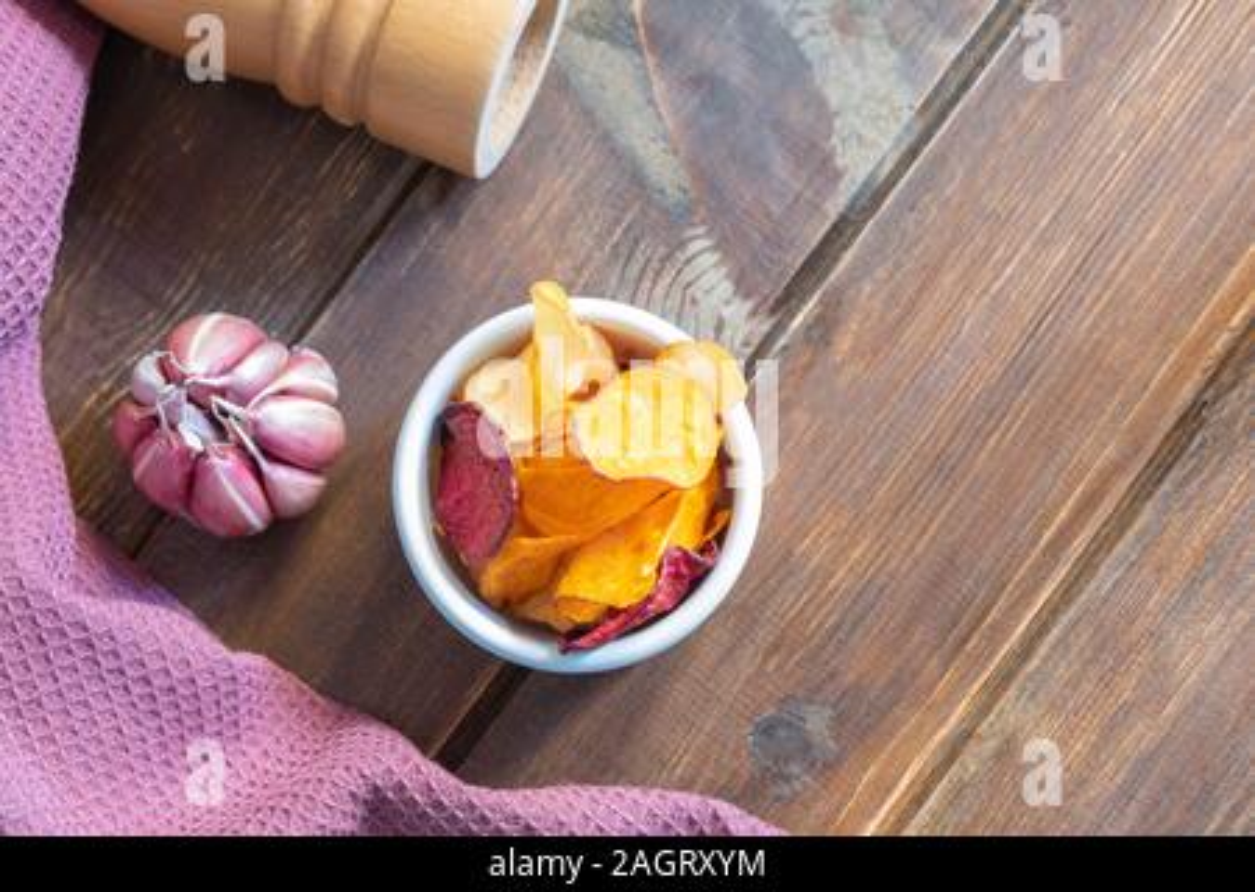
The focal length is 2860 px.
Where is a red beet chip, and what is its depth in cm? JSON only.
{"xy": [475, 483], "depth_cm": 70.9}
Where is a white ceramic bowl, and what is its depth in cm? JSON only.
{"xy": [450, 578], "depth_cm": 72.3}
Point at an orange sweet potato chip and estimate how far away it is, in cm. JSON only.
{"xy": [634, 550], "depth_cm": 71.0}
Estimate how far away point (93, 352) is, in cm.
76.9
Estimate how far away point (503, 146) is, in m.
0.756
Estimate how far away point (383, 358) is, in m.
0.766
